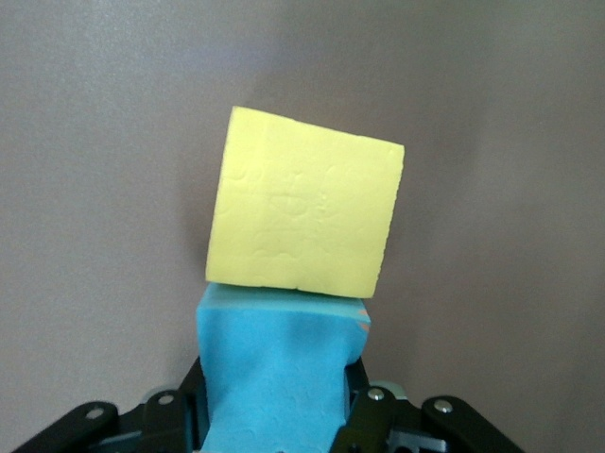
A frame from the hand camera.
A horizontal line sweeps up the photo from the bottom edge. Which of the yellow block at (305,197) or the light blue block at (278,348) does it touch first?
the light blue block

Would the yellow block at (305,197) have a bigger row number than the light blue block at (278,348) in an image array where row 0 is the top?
no

